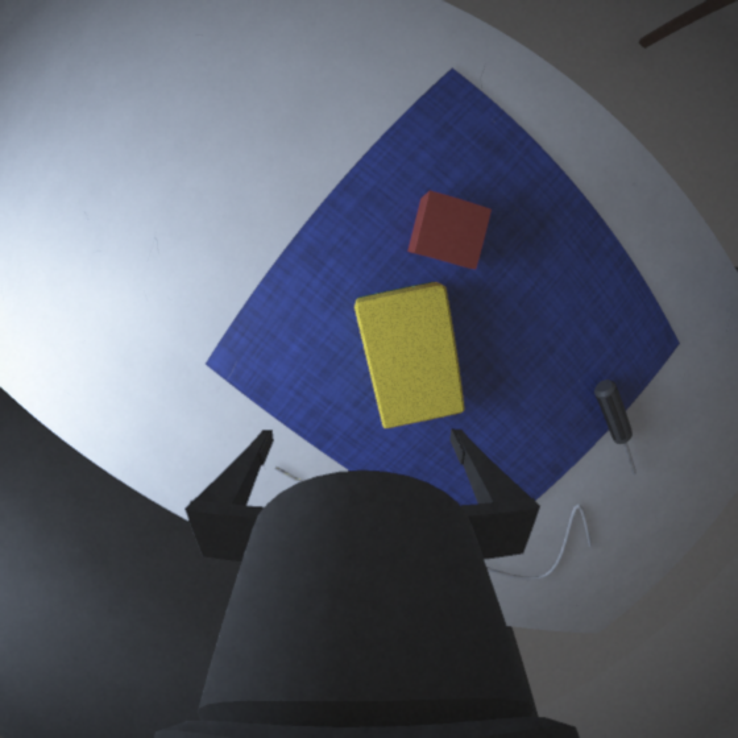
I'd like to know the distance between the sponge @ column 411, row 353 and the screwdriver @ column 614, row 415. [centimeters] 20.9cm.
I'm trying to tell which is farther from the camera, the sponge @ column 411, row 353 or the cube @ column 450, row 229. The sponge.
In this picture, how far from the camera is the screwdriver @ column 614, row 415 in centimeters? 28.1cm.
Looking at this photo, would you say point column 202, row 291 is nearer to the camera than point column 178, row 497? Yes.
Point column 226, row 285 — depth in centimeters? 26.9cm.
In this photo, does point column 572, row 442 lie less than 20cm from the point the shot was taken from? No.
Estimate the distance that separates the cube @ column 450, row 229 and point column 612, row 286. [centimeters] 17.3cm.
